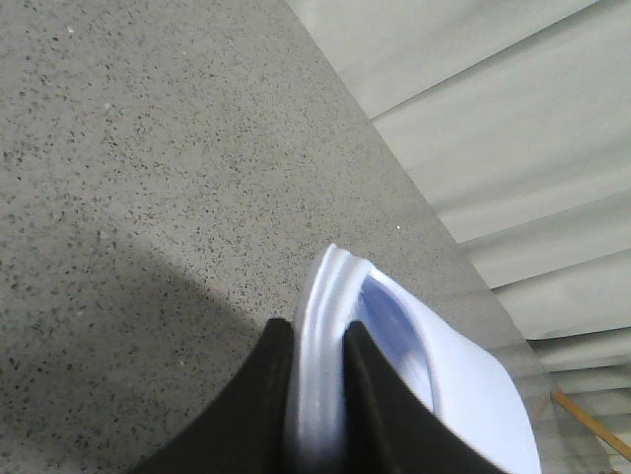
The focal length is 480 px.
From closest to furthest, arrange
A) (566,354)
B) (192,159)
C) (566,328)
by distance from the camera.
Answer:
(192,159) < (566,328) < (566,354)

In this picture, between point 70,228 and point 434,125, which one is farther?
point 434,125

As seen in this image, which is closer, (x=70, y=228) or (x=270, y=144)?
(x=70, y=228)

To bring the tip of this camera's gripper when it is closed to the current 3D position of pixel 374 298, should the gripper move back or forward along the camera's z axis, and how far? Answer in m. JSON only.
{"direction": "forward", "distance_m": 0.033}

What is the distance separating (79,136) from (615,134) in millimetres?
570

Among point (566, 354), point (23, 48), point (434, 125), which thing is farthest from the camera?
point (566, 354)

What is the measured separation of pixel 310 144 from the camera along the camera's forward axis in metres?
0.445

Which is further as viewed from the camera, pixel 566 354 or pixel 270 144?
pixel 566 354

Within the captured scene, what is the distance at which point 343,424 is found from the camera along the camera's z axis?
3.73 inches

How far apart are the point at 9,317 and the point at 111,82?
0.464 ft

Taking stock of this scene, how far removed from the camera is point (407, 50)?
52.0cm

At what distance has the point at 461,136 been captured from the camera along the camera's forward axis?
0.585m

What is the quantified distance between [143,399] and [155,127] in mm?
154

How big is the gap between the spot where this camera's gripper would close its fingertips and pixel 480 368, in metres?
0.069

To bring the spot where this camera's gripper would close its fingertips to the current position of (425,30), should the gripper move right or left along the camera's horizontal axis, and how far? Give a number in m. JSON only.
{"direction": "right", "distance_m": 0.112}

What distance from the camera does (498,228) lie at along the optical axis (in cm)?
68.8

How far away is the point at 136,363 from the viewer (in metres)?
0.240

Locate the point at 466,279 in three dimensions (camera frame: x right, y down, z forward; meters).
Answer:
(0.219, 0.091, 0.709)

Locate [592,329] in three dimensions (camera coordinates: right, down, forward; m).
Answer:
(0.476, 0.193, 0.848)

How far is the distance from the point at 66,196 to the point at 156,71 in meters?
0.112

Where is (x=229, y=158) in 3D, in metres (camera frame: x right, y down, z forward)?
(-0.062, -0.042, 0.343)

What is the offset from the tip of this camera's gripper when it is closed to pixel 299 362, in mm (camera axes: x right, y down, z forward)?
(-3, -3, -17)

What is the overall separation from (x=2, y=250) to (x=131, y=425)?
0.097m

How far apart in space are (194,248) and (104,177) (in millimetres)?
66

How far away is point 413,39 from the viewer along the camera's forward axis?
511mm

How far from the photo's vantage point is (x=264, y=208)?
0.360 metres

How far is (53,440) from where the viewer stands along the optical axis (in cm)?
19.9
